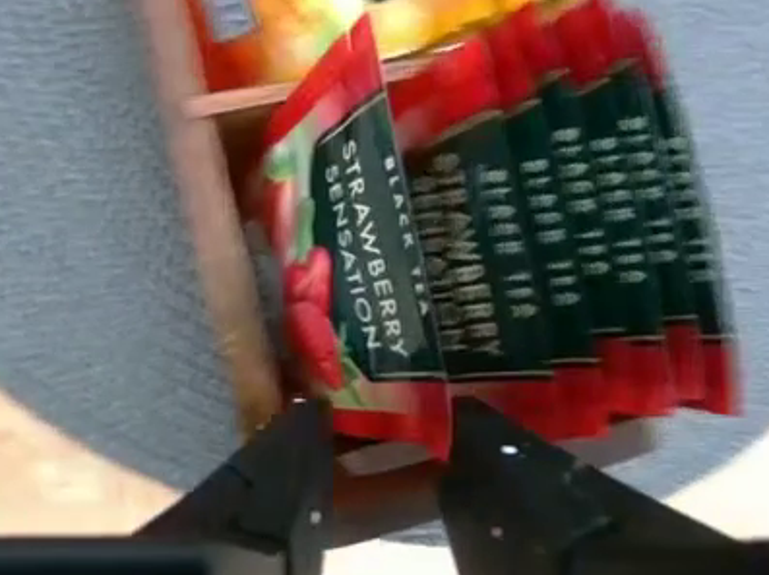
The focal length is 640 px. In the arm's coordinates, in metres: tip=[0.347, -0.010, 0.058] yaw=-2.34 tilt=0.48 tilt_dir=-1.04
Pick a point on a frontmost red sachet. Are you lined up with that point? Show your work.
Frontmost red sachet: pixel (357, 258)
Going straight down, the gripper lands at: (384, 408)
Offset right in the picture: about -0.007 m
Offset up in the picture: about 0.023 m
Picture right, in the arm's axes = (cos(yaw), sin(yaw)) = (cos(-2.34), sin(-2.34)) = (-0.696, -0.718)
Picture up, in the arm's axes = (-sin(yaw), cos(yaw)) = (0.718, -0.696)
Move = offset right * picture right + offset up * picture up = -0.007 * (-0.696, -0.718) + 0.023 * (0.718, -0.696) = (0.021, -0.011) m
New position = tip + move = (0.347, -0.010) + (0.021, -0.011) = (0.368, -0.021) m
Distance to move = sqrt(0.021^2 + (-0.011)^2) = 0.024 m
Lined up (within 0.02 m)? 0.024 >= 0.02, so no
